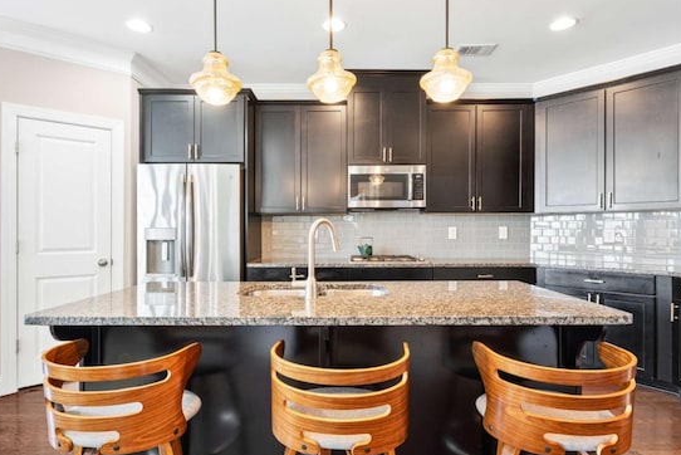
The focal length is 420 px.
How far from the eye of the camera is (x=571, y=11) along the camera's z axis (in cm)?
276

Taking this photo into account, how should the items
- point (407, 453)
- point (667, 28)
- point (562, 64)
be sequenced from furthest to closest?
point (562, 64) > point (667, 28) > point (407, 453)

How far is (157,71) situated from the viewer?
13.0ft

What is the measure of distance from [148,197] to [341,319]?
8.77 feet

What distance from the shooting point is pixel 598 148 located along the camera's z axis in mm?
3424

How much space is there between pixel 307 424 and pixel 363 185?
110 inches

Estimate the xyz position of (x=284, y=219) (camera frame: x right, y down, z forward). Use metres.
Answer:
(-0.55, -0.08, 4.20)

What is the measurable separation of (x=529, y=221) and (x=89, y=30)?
4.09 m

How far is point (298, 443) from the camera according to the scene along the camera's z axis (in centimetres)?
122

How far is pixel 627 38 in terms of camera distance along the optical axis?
10.1ft

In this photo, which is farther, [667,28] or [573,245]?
[573,245]

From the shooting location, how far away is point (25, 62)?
3.29 metres

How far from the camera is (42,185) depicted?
3339mm

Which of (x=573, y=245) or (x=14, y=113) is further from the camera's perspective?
(x=573, y=245)

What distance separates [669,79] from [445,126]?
1717 millimetres

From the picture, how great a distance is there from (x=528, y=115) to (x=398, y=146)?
4.08ft

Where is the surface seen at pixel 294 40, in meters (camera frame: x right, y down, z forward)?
(-0.34, -1.43, 3.27)

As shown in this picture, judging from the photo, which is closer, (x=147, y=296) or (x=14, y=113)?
(x=147, y=296)

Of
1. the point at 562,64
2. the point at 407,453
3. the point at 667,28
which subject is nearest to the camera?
the point at 407,453

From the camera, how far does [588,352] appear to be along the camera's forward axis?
325 centimetres

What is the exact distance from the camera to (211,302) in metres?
1.71

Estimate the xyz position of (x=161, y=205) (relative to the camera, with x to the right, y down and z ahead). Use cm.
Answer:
(-144, -17, 348)

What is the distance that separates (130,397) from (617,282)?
327 centimetres
